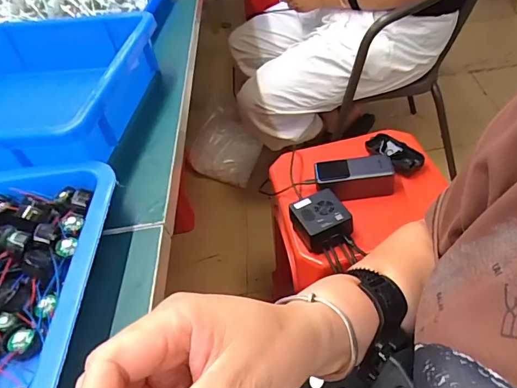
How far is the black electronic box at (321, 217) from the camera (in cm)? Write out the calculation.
Edges: (297, 234), (348, 210)
Actual size ≈ 8.7 cm
Apparent size = √((348 - 297)² + (234 - 210)²) = 56 px
Focal length ≈ 430 px
Depth = focal length × actual size / apparent size = 430 × 8.7 / 56 = 66.8 cm
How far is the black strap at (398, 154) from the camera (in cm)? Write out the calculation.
Edges: (369, 139), (420, 169)
Actual size ≈ 10.8 cm
Apparent size = √((420 - 369)² + (169 - 139)²) = 59 px
Depth = focal length × actual size / apparent size = 430 × 10.8 / 59 = 78.7 cm
